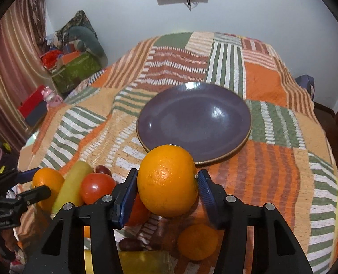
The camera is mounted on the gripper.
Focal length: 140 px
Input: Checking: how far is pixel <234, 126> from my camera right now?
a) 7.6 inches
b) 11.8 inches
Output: a) 7.6 inches
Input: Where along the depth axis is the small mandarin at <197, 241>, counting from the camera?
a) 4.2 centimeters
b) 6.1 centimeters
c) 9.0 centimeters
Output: c) 9.0 centimeters
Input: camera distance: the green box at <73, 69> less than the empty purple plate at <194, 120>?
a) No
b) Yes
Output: a) No
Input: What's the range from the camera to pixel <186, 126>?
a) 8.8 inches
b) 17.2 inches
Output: a) 8.8 inches
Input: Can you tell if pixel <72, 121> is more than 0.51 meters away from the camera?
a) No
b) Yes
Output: a) No
